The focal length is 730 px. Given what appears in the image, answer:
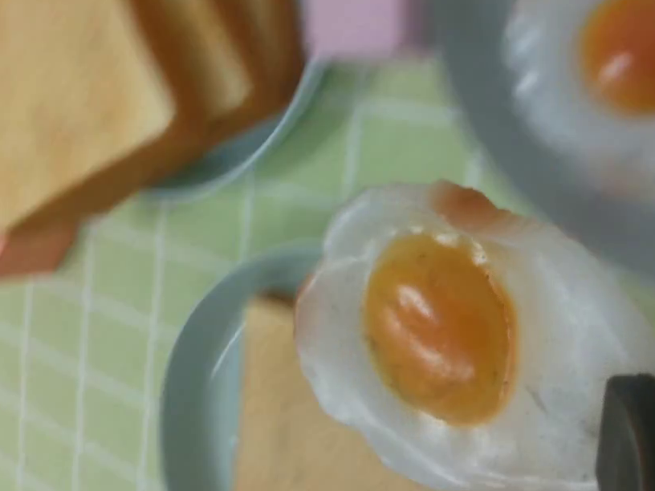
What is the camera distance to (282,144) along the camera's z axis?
0.281m

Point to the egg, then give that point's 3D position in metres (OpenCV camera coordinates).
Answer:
(441, 330), at (0.020, 0.015, 0.126)

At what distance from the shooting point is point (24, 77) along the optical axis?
0.941 feet

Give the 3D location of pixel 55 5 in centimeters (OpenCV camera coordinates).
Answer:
(-9.7, -8.6, 27.1)

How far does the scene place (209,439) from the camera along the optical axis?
315 mm

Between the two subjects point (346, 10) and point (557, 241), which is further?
point (346, 10)

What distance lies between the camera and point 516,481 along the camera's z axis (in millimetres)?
124

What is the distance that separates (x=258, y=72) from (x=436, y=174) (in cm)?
6.8

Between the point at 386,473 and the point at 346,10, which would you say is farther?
the point at 386,473

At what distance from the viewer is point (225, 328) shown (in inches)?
11.81

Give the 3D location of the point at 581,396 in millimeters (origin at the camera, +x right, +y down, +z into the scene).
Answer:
(41, 24, 114)

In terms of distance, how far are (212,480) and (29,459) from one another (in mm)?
144

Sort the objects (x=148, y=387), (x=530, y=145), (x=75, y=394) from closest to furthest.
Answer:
(x=530, y=145), (x=148, y=387), (x=75, y=394)

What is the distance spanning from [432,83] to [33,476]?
31.0cm

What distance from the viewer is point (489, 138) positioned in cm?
21.1

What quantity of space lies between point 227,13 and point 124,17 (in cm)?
3.3

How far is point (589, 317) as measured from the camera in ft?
0.367

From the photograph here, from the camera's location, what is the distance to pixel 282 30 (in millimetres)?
254
